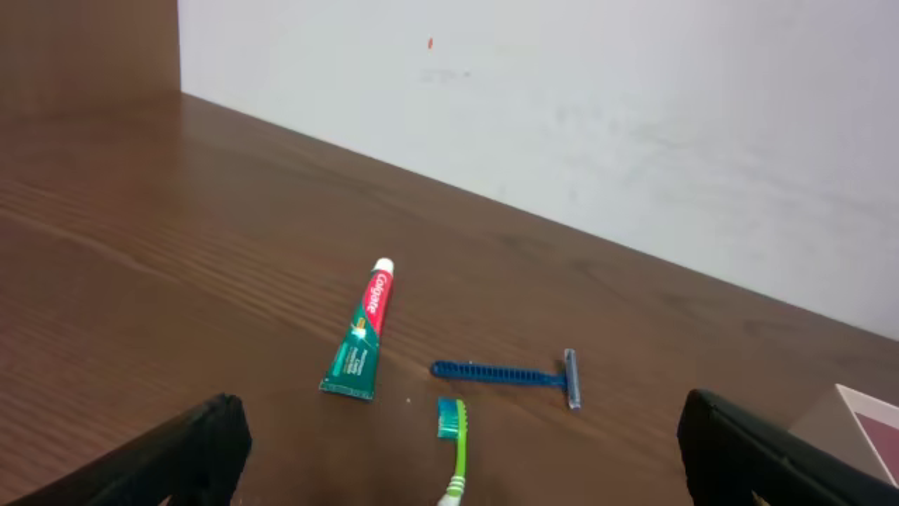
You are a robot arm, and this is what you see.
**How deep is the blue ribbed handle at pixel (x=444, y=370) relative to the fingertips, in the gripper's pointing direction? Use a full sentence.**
Moving straight along its axis, the tool tip reaches the level of the blue ribbed handle at pixel (x=444, y=370) after 18.9 cm.

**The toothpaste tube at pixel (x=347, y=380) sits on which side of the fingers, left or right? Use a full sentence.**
The side of the gripper that the toothpaste tube at pixel (x=347, y=380) is on is the left.

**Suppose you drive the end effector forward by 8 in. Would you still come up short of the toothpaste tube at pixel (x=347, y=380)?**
no

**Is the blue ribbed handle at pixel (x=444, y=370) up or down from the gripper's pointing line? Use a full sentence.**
In the gripper's own frame, the vertical direction toward the blue ribbed handle at pixel (x=444, y=370) is down.

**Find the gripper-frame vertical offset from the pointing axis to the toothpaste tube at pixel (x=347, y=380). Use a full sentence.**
The up/down offset of the toothpaste tube at pixel (x=347, y=380) from the tool axis, in the gripper frame, is 13.1 cm down.

